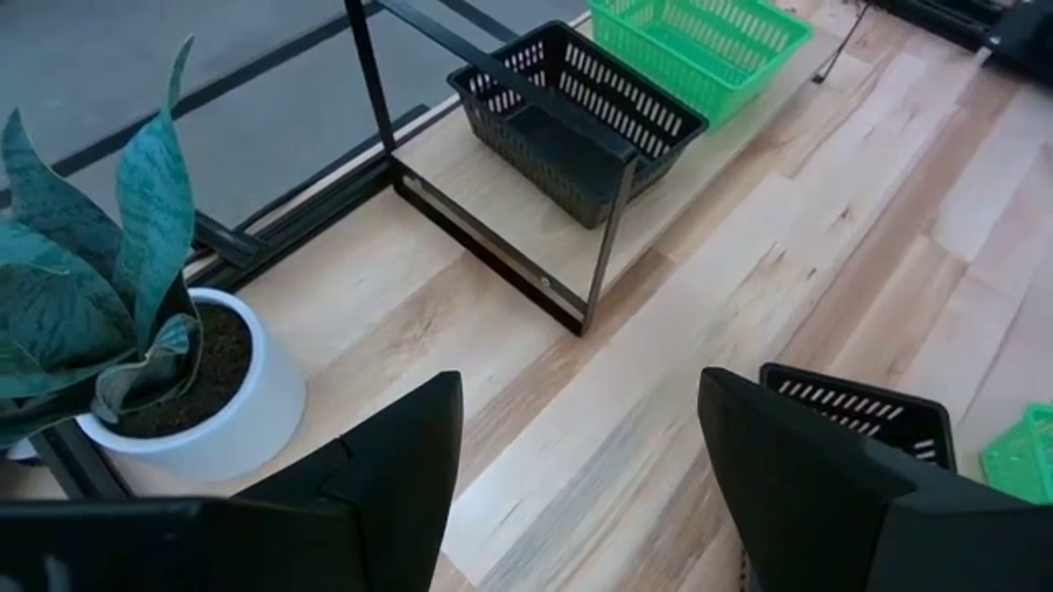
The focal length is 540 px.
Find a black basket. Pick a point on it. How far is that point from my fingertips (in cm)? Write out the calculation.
Where the fingertips would meet: pixel (581, 394), depth: about 11.0 cm
Black basket: pixel (905, 420), depth: about 33.2 cm
Forward = object depth - fingertip depth = 33.2 - 11.0 = 22.2 cm
Right of the fingertips: about 22.5 cm
Down from the fingertips: about 5.5 cm
Total distance = sqrt(forward^2 + right^2 + down^2) = sqrt(22.2^2 + 22.5^2 + 5.5^2) = 32.1 cm
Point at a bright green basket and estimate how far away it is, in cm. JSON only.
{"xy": [711, 46], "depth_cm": 49.9}
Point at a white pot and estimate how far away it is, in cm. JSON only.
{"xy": [236, 441], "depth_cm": 29.6}
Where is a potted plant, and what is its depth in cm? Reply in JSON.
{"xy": [199, 400], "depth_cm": 28.5}
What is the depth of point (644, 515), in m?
0.334
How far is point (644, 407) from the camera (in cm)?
36.9
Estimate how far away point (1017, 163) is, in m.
0.510
